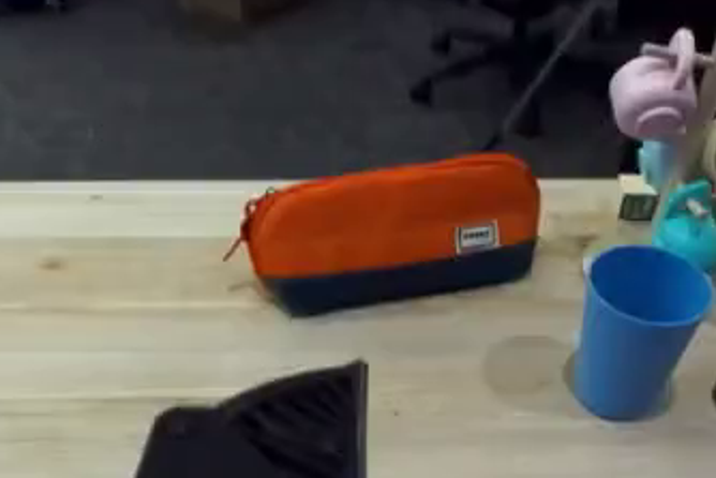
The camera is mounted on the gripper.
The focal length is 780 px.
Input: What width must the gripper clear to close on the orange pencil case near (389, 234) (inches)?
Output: 4.0 inches
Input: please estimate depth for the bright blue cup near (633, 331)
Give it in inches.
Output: 18.2 inches
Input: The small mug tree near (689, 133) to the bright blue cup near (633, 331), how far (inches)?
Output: 7.1 inches
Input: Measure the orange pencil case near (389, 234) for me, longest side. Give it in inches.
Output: 9.1 inches
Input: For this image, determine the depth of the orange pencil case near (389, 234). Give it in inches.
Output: 23.1 inches
